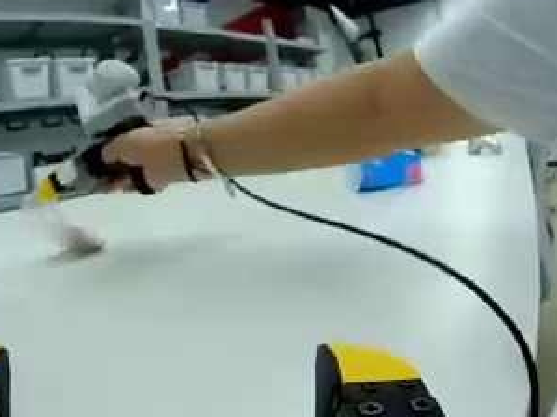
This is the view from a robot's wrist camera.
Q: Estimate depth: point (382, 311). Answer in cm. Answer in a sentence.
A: Relative to the camera, point (382, 311) sits at a depth of 27.0 cm.
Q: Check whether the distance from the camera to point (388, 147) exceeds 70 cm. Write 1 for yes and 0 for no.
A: 0
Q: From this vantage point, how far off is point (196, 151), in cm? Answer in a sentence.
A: The camera sees point (196, 151) at a depth of 38.6 cm.
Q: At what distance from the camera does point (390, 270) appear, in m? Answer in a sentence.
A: The camera is separated from point (390, 270) by 0.347 m.
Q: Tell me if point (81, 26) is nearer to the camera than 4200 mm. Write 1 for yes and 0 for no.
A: 1
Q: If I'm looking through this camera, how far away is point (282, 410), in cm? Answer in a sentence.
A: The range from the camera to point (282, 410) is 17.5 cm.
